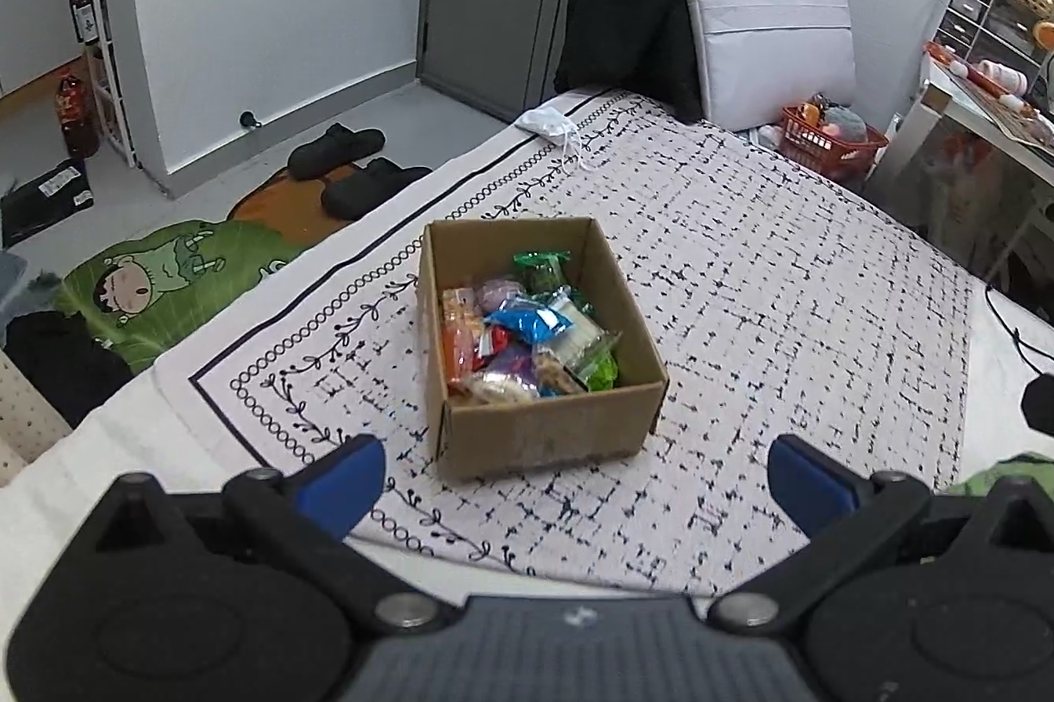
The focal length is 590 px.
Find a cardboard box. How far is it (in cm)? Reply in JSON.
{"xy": [608, 423], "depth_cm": 41.0}
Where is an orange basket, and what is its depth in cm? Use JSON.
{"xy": [834, 158], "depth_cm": 84.0}
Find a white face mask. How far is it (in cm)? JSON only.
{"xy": [543, 119], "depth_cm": 77.2}
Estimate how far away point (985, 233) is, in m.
0.982
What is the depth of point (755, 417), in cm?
50.5
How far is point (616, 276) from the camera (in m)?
0.495
